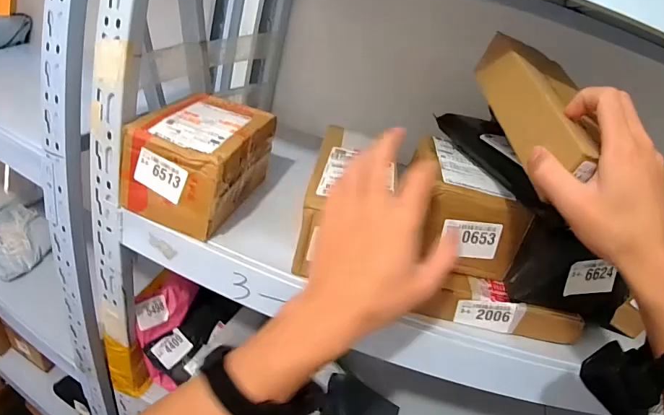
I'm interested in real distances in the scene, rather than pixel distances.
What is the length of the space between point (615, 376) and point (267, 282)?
319 millimetres

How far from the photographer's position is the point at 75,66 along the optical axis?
16.85 inches

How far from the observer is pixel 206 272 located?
0.453m

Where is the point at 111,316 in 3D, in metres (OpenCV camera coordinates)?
(-0.309, 0.162, 0.563)

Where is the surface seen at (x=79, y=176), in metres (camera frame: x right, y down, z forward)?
(-0.324, -0.032, 0.506)

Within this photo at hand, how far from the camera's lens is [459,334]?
1.321ft

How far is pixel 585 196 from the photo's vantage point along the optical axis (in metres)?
0.249

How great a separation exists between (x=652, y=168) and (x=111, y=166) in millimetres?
500

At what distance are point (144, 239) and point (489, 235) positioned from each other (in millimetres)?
364

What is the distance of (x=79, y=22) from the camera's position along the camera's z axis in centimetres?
40.6

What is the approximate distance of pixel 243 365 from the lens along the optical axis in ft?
0.931

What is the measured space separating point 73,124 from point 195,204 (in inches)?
7.81

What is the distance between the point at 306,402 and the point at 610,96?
0.320 metres

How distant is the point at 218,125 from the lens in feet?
1.545

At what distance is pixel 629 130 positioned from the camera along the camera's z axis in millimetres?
239

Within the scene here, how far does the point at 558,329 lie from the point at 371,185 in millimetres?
259

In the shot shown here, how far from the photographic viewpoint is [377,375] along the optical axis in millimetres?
785

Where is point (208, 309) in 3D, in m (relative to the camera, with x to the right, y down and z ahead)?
(-0.188, 0.160, 0.655)
